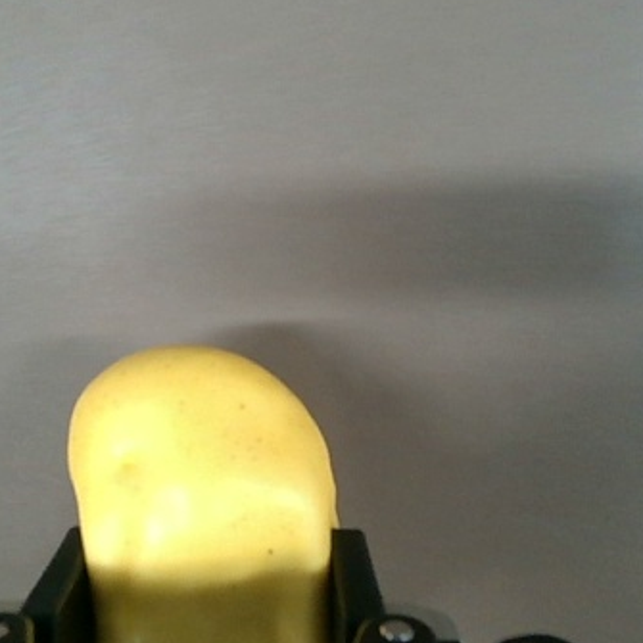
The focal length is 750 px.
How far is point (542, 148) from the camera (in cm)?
18.6
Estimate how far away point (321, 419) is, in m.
0.20
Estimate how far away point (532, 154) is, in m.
0.19
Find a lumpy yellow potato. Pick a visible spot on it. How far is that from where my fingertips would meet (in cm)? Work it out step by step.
Where the fingertips would meet: pixel (216, 600), depth ~ 16.4 cm
Lumpy yellow potato: pixel (200, 459), depth ~ 13.6 cm
Forward = object depth - fingertip depth = 13.6 - 16.4 = -2.8 cm
Right of the fingertips ~ -0.1 cm
Down from the fingertips ~ -3.7 cm
Straight-line distance = sqrt(forward**2 + right**2 + down**2) = sqrt((-2.8)**2 + (-0.1)**2 + (-3.7)**2) = 4.6 cm
